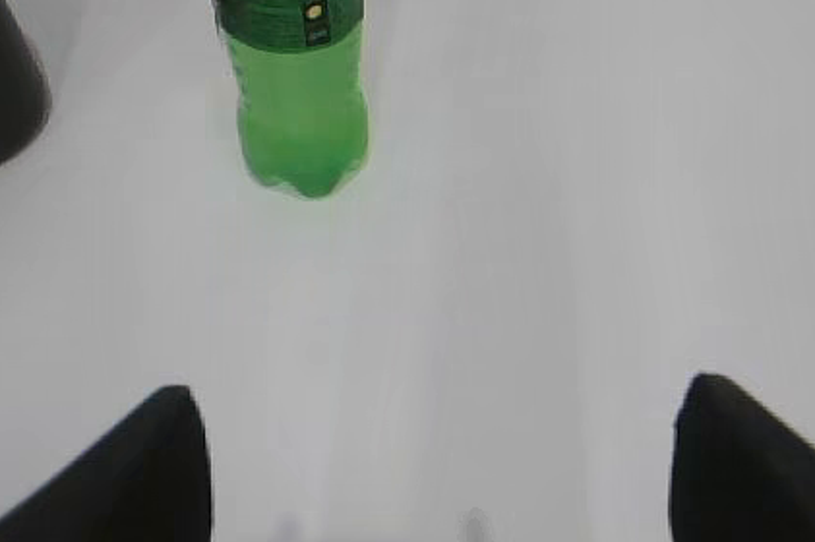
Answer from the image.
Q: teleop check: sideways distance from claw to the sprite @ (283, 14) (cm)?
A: 5.6cm left
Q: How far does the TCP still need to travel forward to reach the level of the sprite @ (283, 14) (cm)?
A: about 26.2cm
